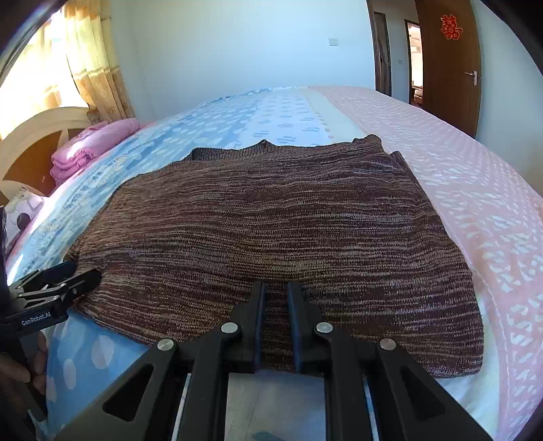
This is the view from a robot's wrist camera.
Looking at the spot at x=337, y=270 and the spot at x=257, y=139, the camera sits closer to the spot at x=337, y=270.
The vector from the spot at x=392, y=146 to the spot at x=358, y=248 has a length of 22.2cm.
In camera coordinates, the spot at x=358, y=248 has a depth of 12.2cm.
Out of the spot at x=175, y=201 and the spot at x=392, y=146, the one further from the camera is the spot at x=392, y=146.
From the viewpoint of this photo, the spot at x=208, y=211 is 16.5cm away.
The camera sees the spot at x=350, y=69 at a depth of 150.4cm.
